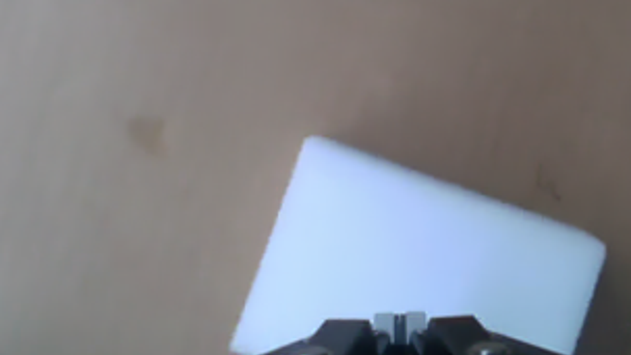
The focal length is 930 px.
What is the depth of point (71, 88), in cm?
31.7
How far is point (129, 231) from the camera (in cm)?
31.5
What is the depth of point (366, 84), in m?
0.32
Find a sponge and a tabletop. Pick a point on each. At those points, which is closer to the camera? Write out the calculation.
Sponge: pixel (422, 248), depth ~ 28.6 cm
Tabletop: pixel (59, 61), depth ~ 31.7 cm
Compare the depths: 28.6 < 31.7
Closer to the camera: sponge
